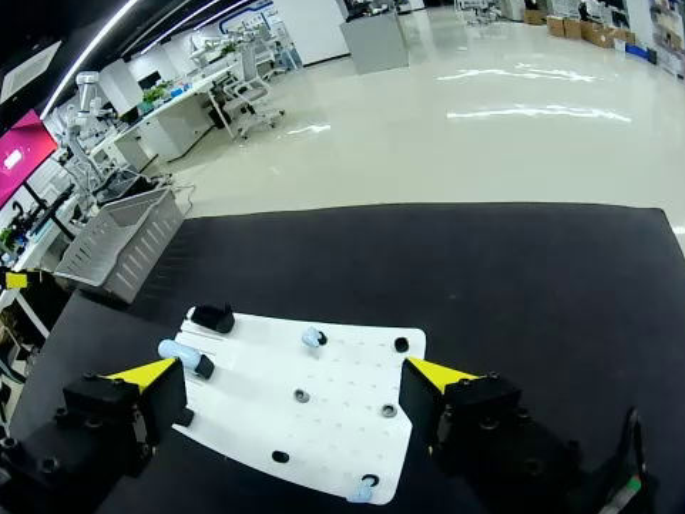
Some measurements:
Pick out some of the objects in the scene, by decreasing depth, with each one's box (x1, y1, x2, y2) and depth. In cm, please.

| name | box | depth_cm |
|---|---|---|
| white desk | [88, 65, 234, 157] | 292.0 |
| office chair | [224, 43, 285, 140] | 277.3 |
| gray plastic basket | [54, 189, 184, 303] | 65.3 |
| black plastic part | [191, 305, 235, 335] | 32.7 |
| white perforated board | [174, 313, 426, 504] | 24.7 |

